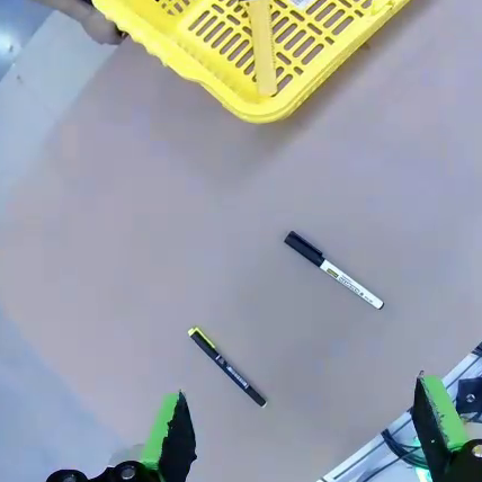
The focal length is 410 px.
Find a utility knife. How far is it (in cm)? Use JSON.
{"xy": [261, 53], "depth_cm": 41.7}
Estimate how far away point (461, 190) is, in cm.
44.4
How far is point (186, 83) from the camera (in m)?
0.45
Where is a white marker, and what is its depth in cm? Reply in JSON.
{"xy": [333, 271], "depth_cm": 47.0}
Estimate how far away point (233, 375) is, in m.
0.50
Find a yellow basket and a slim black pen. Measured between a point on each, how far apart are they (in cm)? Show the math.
Yellow basket: at (311, 42), depth ≈ 42.2 cm
Slim black pen: at (229, 367), depth ≈ 50.2 cm
Gap in the image plane ≈ 40.4 cm
Depth gap = 50.2 − 42.2 = 8.0 cm
Total distance = √(gap in the image plane² + depth gap²) = √(40.4² + 8.0²) = 41.2 cm
